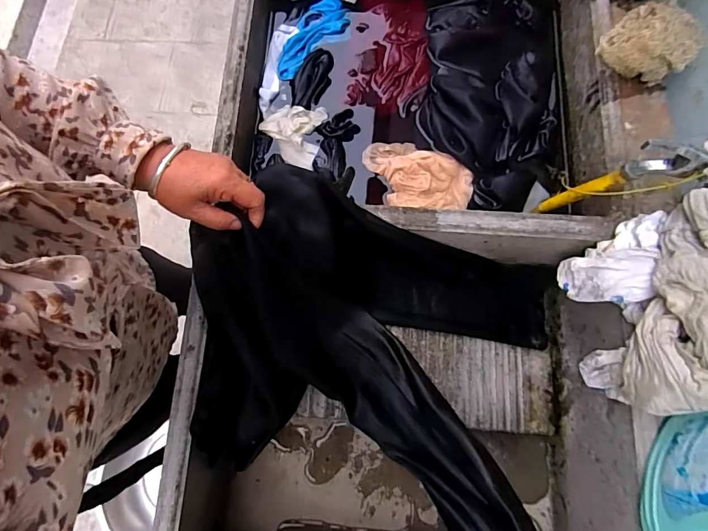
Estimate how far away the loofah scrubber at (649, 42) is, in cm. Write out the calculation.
Opposite edges: (617, 74), (686, 9)
Real size ≈ 11.5 cm
Size in pixels = sqrt((686 - 617)^2 + (74 - 9)^2) = 95 px
Focal length ≈ 420 px
Depth = focal length * real size / size in pixels = 420 * 11.5 / 95 = 50.8 cm
